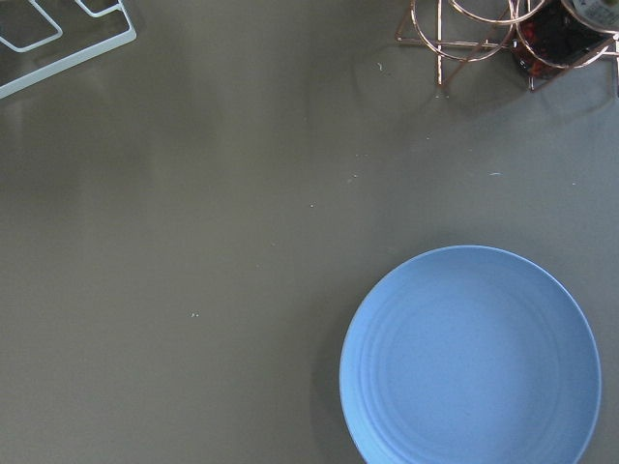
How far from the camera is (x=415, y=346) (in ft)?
1.294

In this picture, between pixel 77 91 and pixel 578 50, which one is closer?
pixel 578 50

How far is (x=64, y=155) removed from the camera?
409 millimetres

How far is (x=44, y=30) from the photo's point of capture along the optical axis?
0.414m

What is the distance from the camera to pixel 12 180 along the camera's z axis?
1.338 feet

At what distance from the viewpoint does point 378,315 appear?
0.385 m

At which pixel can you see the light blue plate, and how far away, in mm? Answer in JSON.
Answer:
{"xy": [472, 358], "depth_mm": 396}

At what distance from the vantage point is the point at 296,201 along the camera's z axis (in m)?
0.406

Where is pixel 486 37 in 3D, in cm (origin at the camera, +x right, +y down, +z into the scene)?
(16.3, -18.2, 41.4)

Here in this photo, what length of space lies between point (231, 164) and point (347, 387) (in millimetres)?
219

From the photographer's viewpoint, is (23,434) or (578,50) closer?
(578,50)

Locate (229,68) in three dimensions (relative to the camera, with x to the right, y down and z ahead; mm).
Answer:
(-74, -154, 416)

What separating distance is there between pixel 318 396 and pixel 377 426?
0.055 meters

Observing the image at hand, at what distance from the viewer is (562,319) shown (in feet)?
1.283

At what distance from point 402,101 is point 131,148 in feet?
0.827

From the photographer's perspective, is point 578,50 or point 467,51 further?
point 467,51

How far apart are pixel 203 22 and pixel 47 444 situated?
40.3 cm

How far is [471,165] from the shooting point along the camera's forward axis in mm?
409
